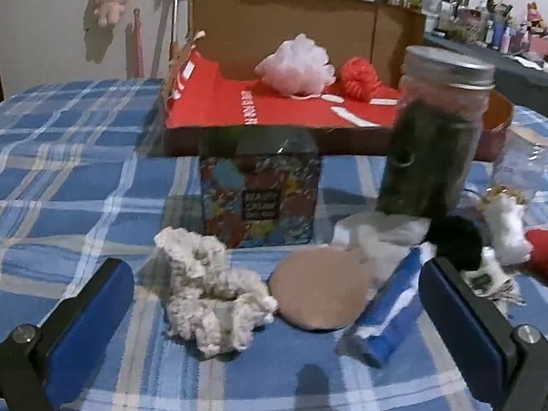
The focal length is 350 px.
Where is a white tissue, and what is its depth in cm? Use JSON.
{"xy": [297, 69], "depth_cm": 42.8}
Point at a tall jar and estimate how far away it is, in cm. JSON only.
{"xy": [445, 86], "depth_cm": 16.6}
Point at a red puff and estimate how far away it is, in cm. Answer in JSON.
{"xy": [360, 79], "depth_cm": 46.2}
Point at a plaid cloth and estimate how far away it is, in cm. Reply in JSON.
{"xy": [3, 222], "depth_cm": 19.8}
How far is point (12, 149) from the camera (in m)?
0.29
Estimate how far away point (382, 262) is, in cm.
19.1
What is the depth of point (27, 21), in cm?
117.1
